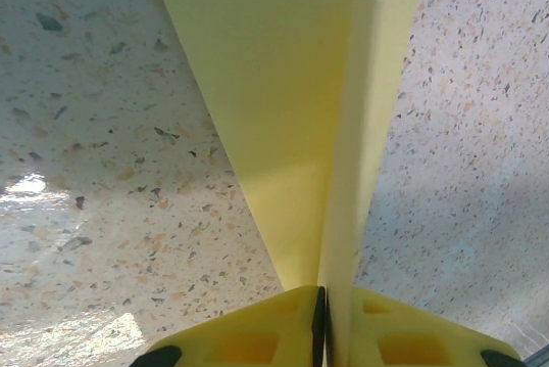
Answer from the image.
depth to the paper at pixel (295,46) ... 11 cm.
finger alignment to the paper at pixel (295,46) ... Left 1 cm; up 5 cm.
